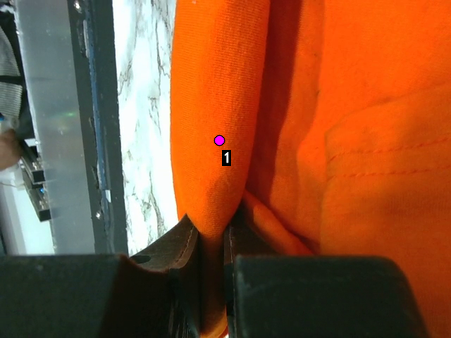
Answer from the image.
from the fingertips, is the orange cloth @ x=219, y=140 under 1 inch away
No.
